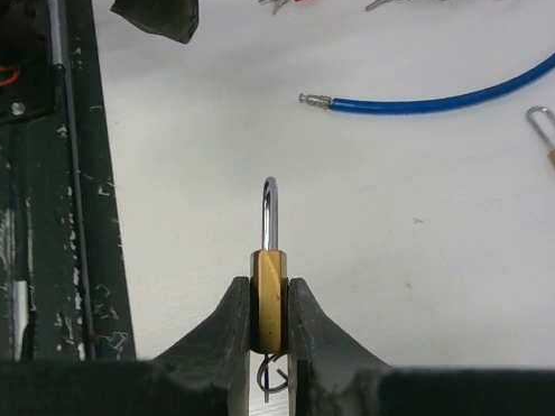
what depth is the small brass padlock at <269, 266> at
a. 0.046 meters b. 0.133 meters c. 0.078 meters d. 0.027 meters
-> b
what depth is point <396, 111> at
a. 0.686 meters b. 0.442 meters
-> b
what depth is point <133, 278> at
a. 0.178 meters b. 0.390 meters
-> b
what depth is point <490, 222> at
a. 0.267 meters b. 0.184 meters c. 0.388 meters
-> c
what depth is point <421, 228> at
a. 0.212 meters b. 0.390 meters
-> b
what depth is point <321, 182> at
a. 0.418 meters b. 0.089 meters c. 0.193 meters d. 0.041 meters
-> a
